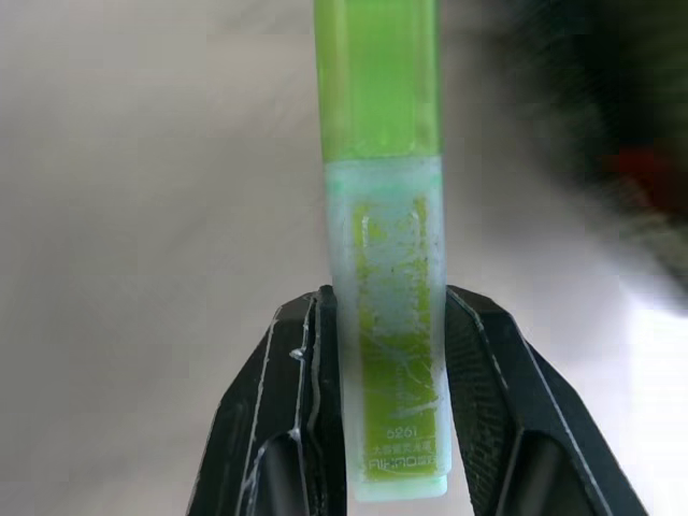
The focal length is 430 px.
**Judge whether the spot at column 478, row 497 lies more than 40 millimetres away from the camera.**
Yes.

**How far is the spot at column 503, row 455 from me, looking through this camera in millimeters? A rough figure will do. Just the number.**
60

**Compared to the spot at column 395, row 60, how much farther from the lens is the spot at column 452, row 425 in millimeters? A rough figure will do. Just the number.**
32

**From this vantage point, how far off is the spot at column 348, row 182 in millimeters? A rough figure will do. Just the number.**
80

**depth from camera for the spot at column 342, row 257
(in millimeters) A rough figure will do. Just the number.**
84

